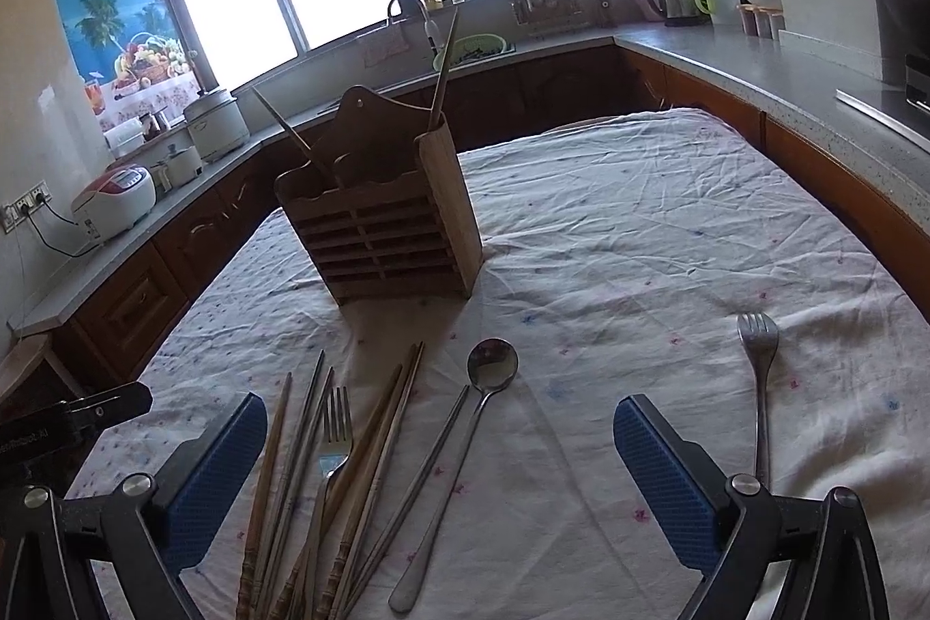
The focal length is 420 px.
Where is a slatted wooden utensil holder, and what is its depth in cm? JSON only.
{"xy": [389, 226], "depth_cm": 33.6}
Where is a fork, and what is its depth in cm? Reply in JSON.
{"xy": [761, 330], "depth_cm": 20.5}
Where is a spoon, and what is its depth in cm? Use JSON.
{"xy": [491, 361], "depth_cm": 27.0}
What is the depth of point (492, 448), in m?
0.23
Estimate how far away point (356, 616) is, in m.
0.16
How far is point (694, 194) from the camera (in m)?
0.36
